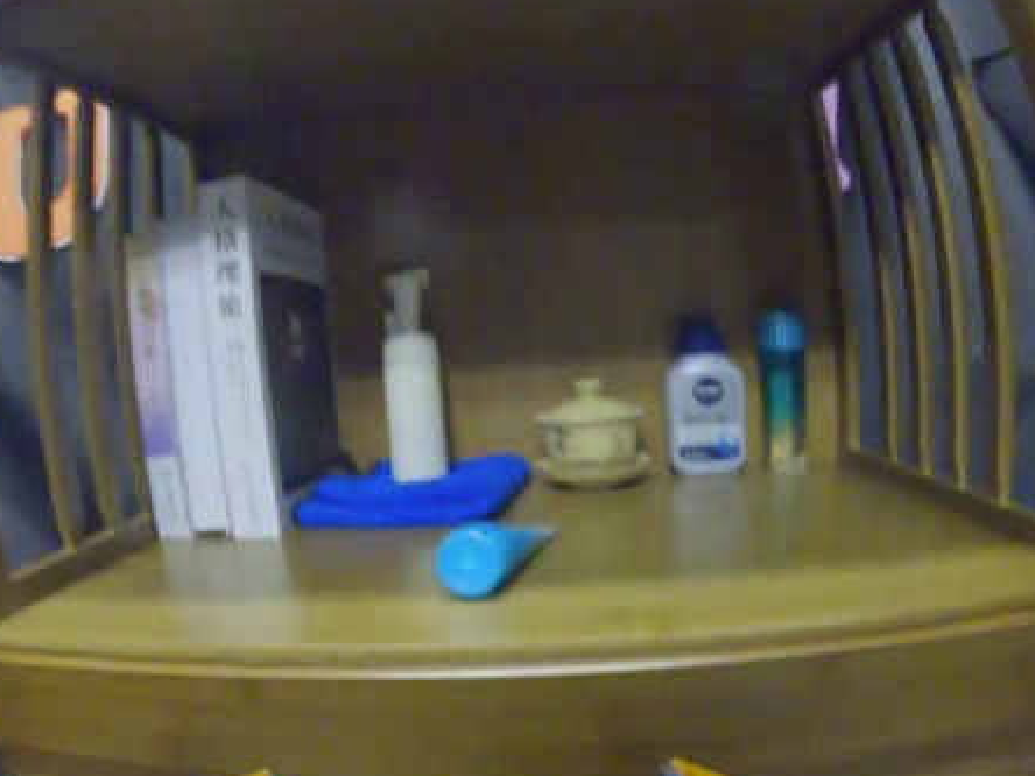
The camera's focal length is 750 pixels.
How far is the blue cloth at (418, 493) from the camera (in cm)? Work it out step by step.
Actual size ≈ 15.3 cm
Opposite edges: (300, 501), (524, 486)
Size in the image = sqrt((524 - 300)^2 + (501 - 486)^2) = 225 px
Distance from the camera = focal length * actual size / size in the image = 750 * 15.3 / 225 = 51.0 cm
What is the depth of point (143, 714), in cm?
29.2
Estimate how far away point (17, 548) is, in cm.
101.5
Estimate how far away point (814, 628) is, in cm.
26.2
